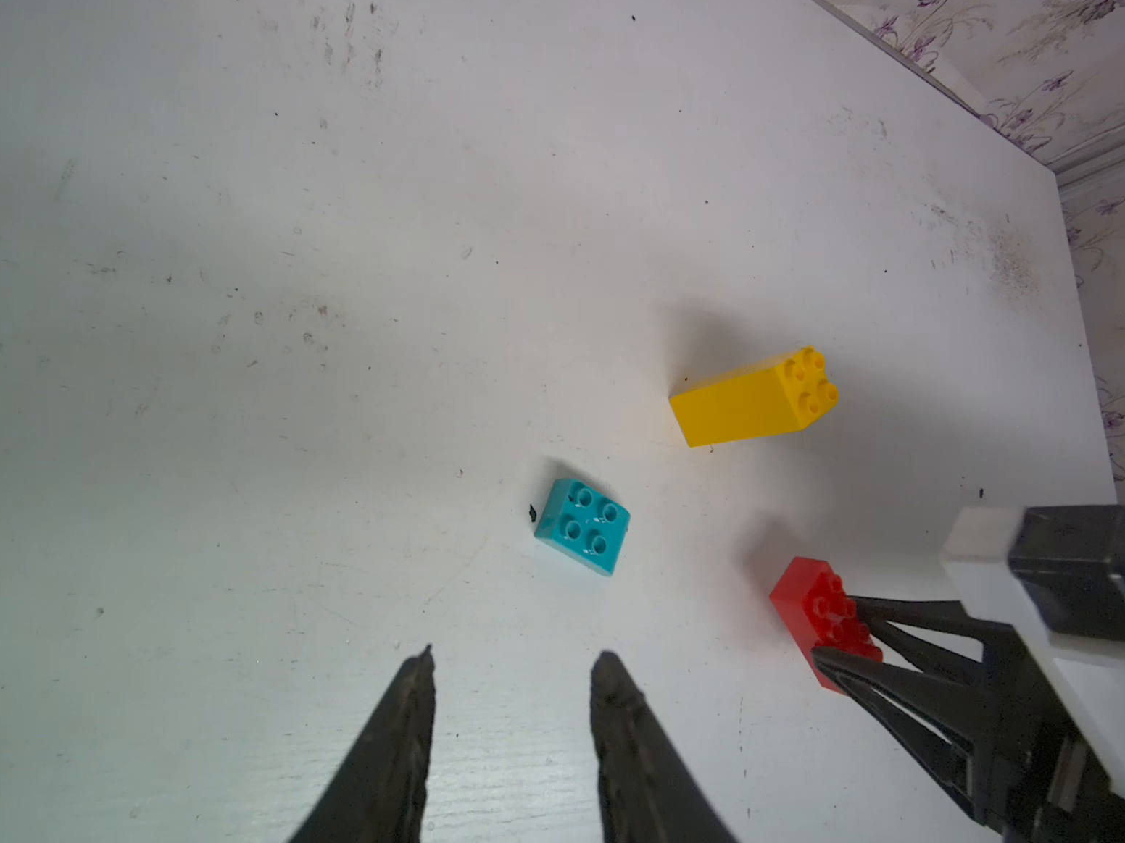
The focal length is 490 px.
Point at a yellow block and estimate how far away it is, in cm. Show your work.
Location: (771, 397)
Edge pixels: (682, 428), (827, 379)
Size in pixels = sqrt((827 - 682)^2 + (428 - 379)^2) = 153 px
Real size: about 8.1 cm
Depth = focal length * real size / size in pixels = 490 * 8.1 / 153 = 25.9 cm
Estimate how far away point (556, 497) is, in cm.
25.5
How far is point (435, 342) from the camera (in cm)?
25.2
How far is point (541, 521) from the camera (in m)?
0.255
